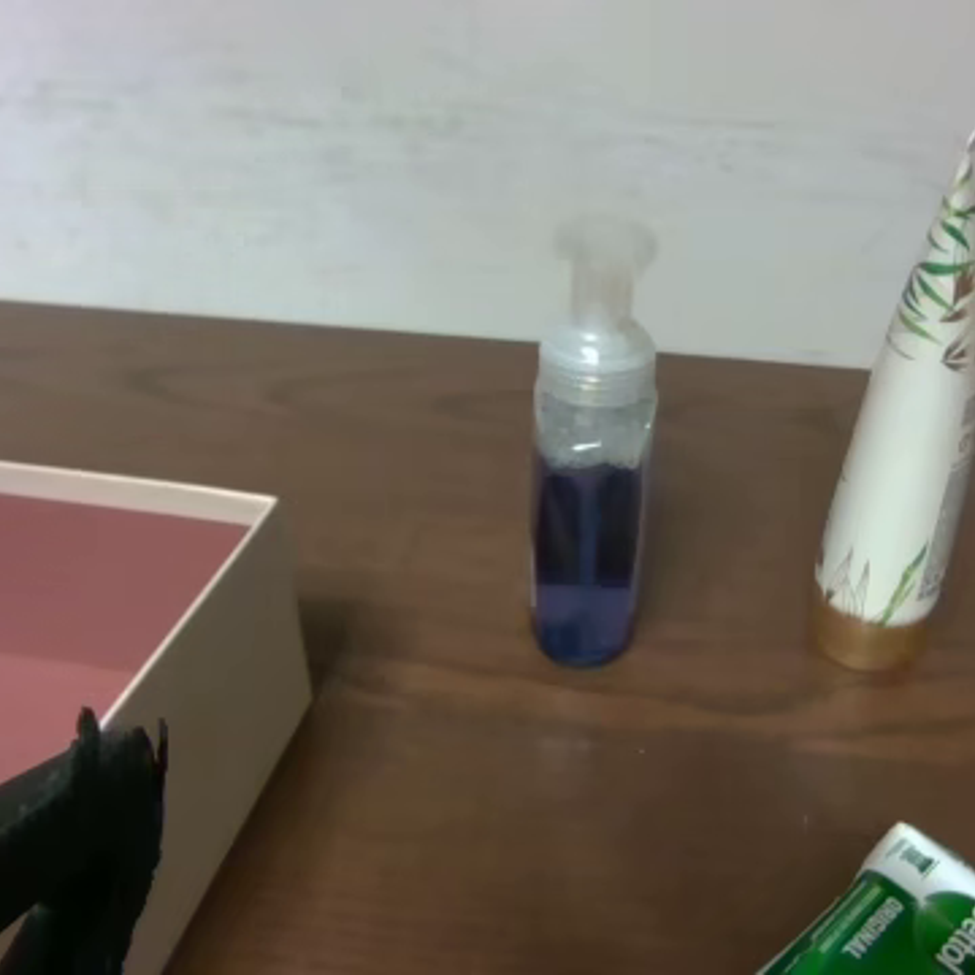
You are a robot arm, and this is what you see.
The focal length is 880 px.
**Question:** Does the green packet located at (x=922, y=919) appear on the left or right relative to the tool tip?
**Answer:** right

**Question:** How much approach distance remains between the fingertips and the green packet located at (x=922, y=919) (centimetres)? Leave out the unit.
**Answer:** 9.4

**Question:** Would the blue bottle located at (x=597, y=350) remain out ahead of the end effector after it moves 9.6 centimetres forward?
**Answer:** yes

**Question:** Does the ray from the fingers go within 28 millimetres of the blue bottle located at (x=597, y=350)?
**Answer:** yes

